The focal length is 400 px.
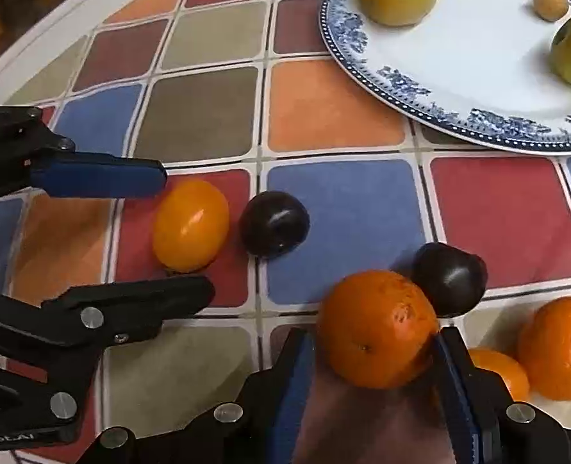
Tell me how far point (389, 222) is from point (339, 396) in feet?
0.253

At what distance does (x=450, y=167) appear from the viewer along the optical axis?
0.175m

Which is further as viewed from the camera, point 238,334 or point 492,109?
point 492,109

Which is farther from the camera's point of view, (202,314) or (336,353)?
(202,314)

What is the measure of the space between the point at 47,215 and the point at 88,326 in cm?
13.6

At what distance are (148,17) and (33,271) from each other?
208 millimetres

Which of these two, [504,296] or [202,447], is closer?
[202,447]

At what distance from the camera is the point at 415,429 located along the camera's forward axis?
0.130 metres

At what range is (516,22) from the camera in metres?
0.214

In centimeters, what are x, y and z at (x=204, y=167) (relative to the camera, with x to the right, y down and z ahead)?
(-4.1, -3.2, 19.5)

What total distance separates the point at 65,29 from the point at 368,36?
0.944ft

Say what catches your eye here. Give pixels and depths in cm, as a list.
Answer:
- tangerine (570, 347): 10.4 cm
- orange (377, 329): 11.6 cm
- plum (448, 277): 12.9 cm

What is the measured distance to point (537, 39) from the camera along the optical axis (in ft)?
0.670

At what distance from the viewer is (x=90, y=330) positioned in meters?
0.100

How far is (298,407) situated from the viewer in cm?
9.4

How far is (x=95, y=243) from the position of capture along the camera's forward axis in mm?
188

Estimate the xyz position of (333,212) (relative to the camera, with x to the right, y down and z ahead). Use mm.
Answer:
(21, -9, 174)

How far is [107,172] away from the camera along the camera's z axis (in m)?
0.151
